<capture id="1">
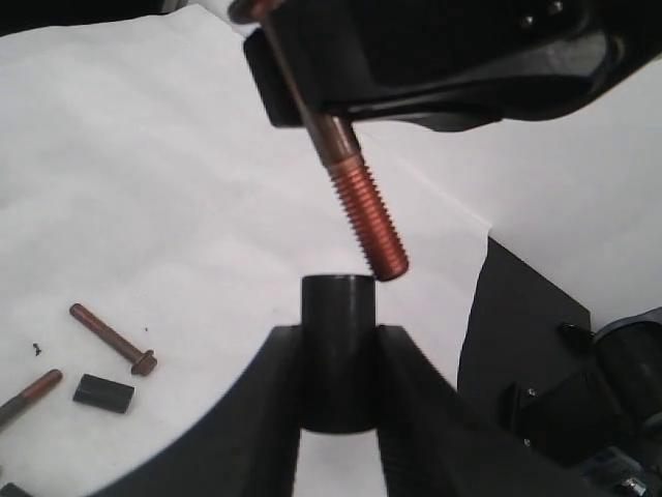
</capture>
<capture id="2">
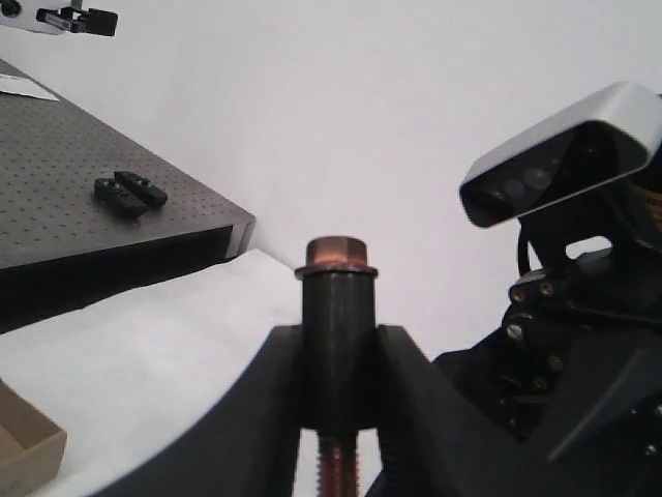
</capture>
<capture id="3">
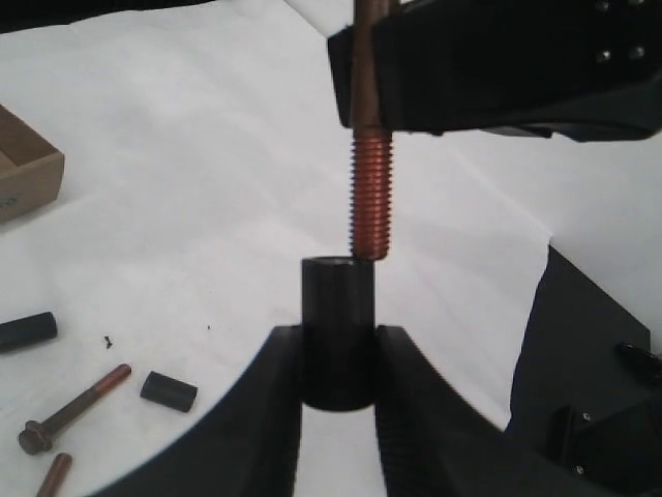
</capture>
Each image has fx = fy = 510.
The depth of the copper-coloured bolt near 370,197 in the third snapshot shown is 0.12 meters.
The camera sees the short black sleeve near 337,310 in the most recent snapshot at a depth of 0.11 meters.
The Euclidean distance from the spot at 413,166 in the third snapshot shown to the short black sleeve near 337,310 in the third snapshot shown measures 0.61 meters.
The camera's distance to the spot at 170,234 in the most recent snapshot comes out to 0.43 meters.
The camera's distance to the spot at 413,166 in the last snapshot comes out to 0.70 meters.
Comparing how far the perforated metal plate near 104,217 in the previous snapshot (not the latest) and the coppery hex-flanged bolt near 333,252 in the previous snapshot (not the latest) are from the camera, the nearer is the coppery hex-flanged bolt.
